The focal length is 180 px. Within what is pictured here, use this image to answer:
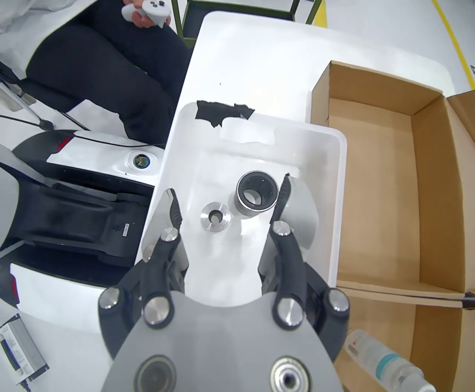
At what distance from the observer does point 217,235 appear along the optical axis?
267 millimetres

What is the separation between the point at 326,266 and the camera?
0.177m

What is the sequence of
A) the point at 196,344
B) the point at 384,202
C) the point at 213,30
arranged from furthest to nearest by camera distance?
the point at 213,30 → the point at 384,202 → the point at 196,344

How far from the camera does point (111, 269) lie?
1.818ft

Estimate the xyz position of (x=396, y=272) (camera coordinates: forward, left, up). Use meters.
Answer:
(0.255, -0.252, -0.130)

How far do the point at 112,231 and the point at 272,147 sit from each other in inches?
22.52

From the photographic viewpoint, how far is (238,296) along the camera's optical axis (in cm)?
24.9

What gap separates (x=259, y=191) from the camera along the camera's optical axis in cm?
23.7

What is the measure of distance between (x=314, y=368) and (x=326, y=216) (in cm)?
17.4

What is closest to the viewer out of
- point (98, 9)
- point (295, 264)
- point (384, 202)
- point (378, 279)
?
point (295, 264)

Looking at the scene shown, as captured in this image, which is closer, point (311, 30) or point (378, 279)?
point (378, 279)

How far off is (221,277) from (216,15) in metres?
0.514

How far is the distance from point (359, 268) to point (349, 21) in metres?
1.723

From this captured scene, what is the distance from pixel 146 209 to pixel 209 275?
1.380 ft

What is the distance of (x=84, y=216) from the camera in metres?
0.540

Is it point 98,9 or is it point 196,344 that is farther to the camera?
point 98,9

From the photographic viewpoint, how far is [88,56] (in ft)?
1.303

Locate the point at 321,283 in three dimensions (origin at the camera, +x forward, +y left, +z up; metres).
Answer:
(0.075, -0.038, -0.041)

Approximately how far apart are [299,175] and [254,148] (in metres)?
0.087

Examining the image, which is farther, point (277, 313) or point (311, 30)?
point (311, 30)

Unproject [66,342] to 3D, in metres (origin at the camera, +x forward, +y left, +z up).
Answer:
(0.448, 0.476, -0.438)

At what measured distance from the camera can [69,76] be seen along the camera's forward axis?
1.326ft

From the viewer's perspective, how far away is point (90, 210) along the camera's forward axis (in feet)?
1.802
